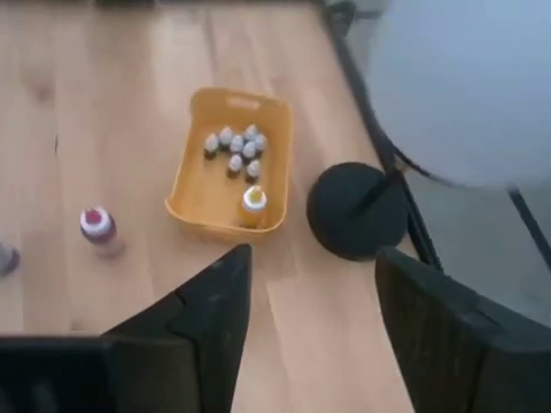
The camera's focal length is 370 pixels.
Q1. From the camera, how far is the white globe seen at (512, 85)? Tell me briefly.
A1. Close to 24.7 centimeters.

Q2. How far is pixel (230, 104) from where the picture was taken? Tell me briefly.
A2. Estimated at 53.7 centimeters.

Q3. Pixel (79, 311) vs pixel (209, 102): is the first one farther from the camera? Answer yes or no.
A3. No

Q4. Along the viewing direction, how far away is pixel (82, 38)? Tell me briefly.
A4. 60.1 centimeters, roughly.

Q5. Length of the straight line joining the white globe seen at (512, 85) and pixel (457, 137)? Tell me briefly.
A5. I get 4.9 centimeters.

